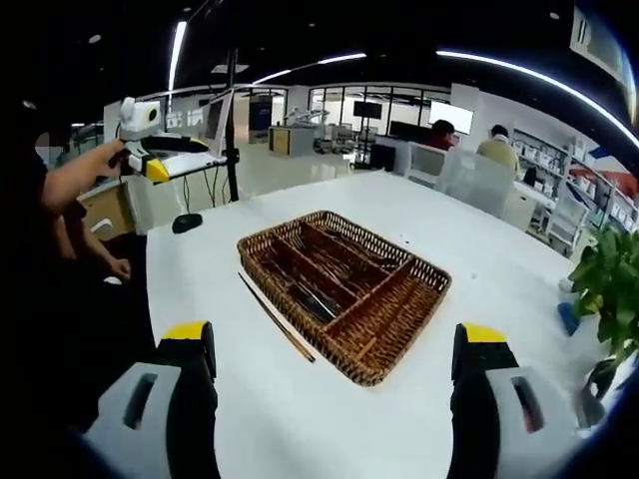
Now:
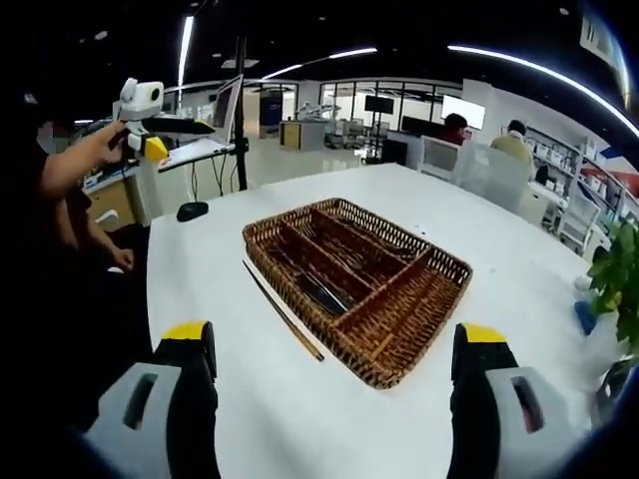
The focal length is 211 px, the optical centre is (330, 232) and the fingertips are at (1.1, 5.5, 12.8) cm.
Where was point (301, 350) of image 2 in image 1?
[295, 353]
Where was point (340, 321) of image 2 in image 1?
[329, 327]
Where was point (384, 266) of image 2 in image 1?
[369, 276]
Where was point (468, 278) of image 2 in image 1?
[447, 286]
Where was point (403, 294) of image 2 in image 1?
[387, 302]
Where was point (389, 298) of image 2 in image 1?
[374, 306]
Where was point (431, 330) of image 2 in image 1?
[411, 334]
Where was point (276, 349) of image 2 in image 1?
[272, 353]
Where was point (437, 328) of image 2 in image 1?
[416, 332]
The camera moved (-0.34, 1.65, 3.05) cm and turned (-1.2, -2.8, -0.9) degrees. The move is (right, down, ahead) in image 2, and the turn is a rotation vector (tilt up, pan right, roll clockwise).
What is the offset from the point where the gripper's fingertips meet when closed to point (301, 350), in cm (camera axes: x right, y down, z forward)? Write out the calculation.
Same point in image 1: (295, 353)
Lens distortion: too large to triangulate
Estimated depth ≈ 23.5 cm
Right of the camera ≈ -3.7 cm
Down from the camera ≈ 14.9 cm
Offset = (right, down, depth) - fingertips = (-3.7, 14.9, 23.5) - (1.1, 5.5, 12.8) = (-4.8, 9.4, 10.7) cm
Is that point where the fingertips would close? no
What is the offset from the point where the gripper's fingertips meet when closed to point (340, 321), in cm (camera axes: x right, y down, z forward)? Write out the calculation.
Same point in image 1: (329, 327)
Lens distortion: small
Without the rotation = (329, 327) rotated by (1.2, 2.8, 0.9) degrees = (338, 322)
Parallax in x = 338 - 340 = -2 px, too small to triangulate
Estimated depth ≈ 22.7 cm
Right of the camera ≈ 1.2 cm
Down from the camera ≈ 10.3 cm
Offset = (right, down, depth) - fingertips = (1.2, 10.3, 22.7) - (1.1, 5.5, 12.8) = (0.1, 4.8, 9.9) cm
Is that point where the fingertips would close? no
